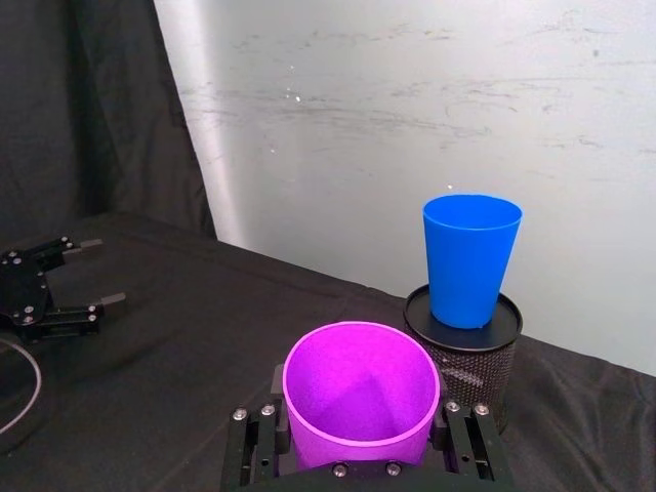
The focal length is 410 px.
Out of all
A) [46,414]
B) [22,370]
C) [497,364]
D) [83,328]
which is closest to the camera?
[497,364]

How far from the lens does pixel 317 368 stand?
0.162m

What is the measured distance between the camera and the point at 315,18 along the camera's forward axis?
71.3 cm

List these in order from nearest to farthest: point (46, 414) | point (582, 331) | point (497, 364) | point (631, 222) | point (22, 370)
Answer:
point (497, 364), point (46, 414), point (22, 370), point (631, 222), point (582, 331)

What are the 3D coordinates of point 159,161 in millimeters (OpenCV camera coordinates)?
(-368, -187, 883)

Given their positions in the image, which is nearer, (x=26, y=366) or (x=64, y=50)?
(x=26, y=366)

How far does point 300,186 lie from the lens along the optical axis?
0.892m

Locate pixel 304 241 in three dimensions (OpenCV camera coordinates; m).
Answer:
(-0.052, -0.012, 0.961)

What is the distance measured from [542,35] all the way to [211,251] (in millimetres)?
557

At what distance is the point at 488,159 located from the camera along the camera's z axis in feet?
2.114

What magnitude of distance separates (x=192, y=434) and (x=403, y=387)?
0.245m

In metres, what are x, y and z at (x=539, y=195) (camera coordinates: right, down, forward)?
(0.330, -0.080, 0.623)

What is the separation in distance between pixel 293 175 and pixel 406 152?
0.908 feet

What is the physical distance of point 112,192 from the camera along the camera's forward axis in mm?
844

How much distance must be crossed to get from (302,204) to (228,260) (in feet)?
1.163

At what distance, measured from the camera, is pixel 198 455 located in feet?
1.033

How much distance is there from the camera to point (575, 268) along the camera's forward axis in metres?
0.639

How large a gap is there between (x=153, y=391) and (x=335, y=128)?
1.878 ft

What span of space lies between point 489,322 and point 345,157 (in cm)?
56.2

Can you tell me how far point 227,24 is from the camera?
822mm

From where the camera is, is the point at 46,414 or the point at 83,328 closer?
the point at 83,328

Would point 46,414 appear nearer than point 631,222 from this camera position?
Yes

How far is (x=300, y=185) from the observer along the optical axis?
0.891 m
